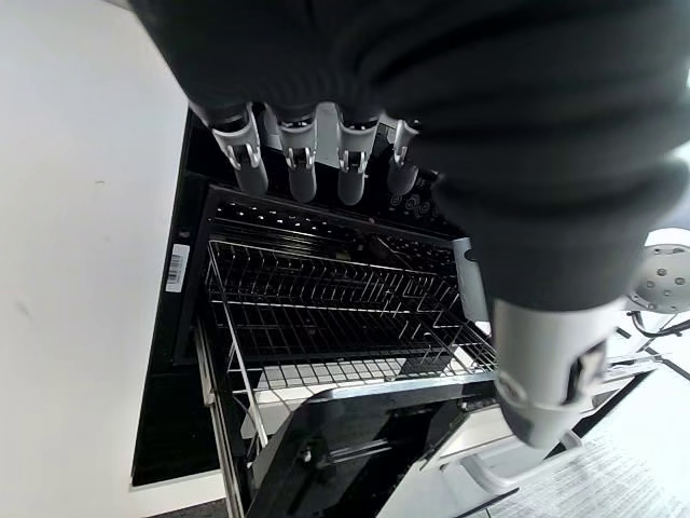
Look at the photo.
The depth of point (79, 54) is 23.8 cm.
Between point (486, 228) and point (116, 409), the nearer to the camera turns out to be point (486, 228).
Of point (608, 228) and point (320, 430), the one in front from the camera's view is point (608, 228).
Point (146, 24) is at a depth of 6.4 cm.
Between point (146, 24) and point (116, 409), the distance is 48.4 cm.
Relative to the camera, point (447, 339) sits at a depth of 63.6 cm.
